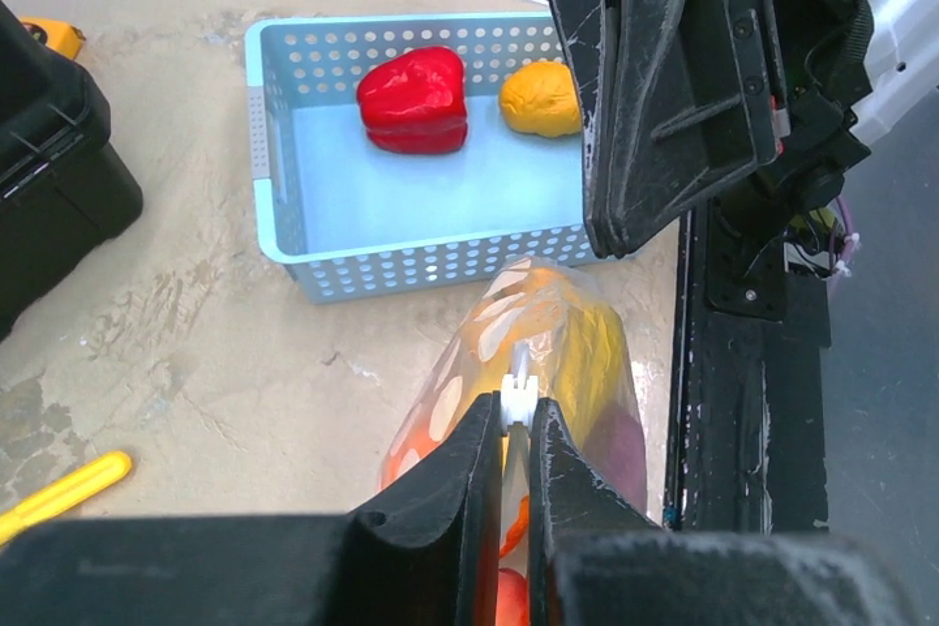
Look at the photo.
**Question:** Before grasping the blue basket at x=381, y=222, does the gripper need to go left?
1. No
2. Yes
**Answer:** 2

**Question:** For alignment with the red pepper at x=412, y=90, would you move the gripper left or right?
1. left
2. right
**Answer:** 1

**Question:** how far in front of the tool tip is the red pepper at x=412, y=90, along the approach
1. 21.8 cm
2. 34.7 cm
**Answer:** 2

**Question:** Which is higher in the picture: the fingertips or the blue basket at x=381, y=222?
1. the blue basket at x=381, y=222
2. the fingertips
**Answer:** 1

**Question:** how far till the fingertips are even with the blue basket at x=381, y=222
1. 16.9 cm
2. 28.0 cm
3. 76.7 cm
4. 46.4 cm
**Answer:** 2

